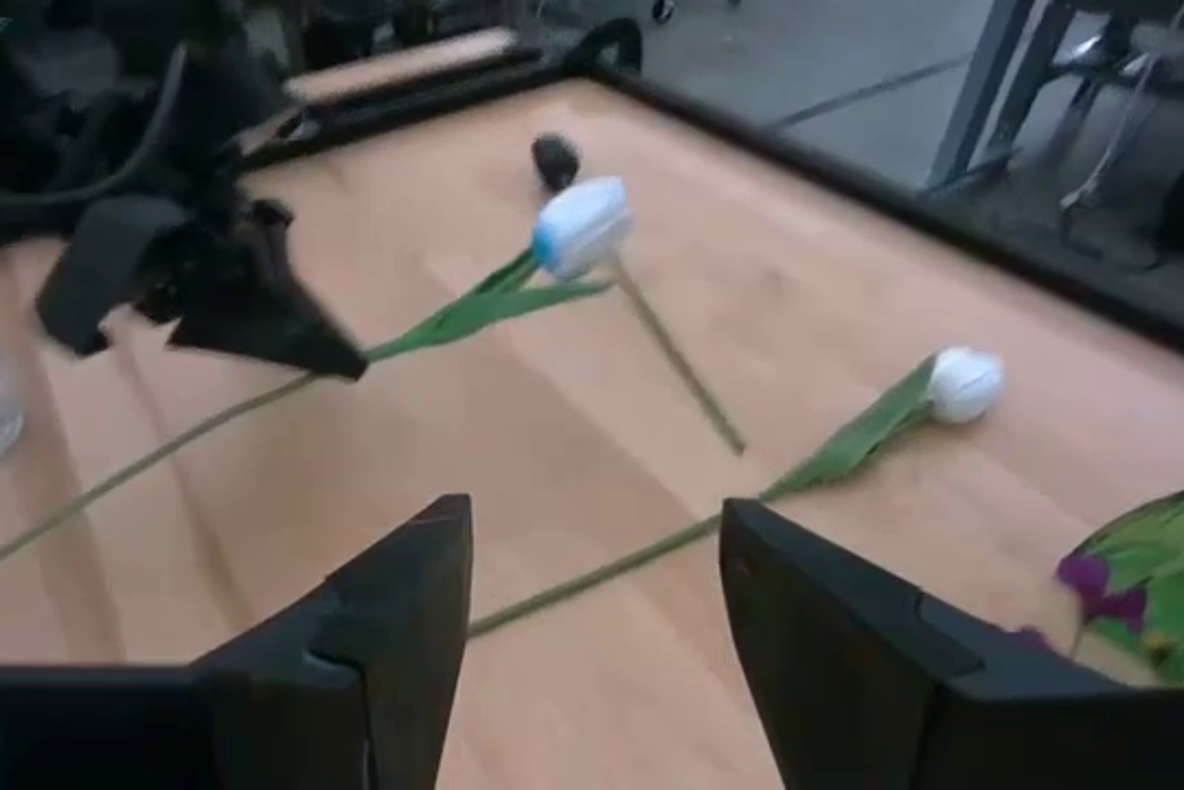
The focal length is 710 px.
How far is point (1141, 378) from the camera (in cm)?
39.1
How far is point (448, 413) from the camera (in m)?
0.384
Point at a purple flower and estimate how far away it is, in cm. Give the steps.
Pixel: (1084, 571)
Edges: (1096, 617), (1108, 565)
Apparent size = sqrt((1108 - 1096)^2 + (617 - 565)^2) = 53 px
Actual size ≈ 2.1 cm
Depth = focal length * actual size / apparent size = 710 * 2.1 / 53 = 28.1 cm
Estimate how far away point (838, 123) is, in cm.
260.9
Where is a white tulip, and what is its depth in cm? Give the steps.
Pixel: (965, 374)
Edges: (965, 347), (965, 422)
Apparent size = 422 - 347 = 75 px
Actual size ≈ 3.8 cm
Depth = focal length * actual size / apparent size = 710 * 3.8 / 75 = 36.0 cm
